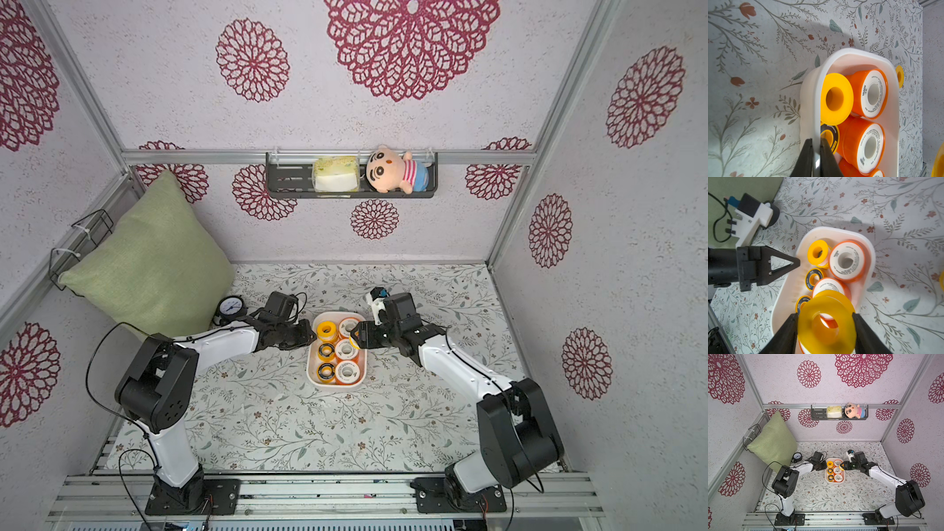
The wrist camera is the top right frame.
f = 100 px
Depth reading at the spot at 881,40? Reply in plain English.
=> From where the picture was taken, the spot at 881,40 is about 27.5 centimetres away.
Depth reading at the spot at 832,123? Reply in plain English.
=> From where the picture was taken, the spot at 832,123 is about 11.8 centimetres away.
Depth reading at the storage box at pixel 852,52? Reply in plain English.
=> From where the picture was taken, the storage box at pixel 852,52 is about 11.3 centimetres away.
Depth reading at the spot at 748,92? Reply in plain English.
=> From where the picture was taken, the spot at 748,92 is about 10.5 centimetres away.
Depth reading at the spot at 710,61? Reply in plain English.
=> From where the picture was taken, the spot at 710,61 is about 8.6 centimetres away.
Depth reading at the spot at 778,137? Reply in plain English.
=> From where the picture was taken, the spot at 778,137 is about 12.6 centimetres away.
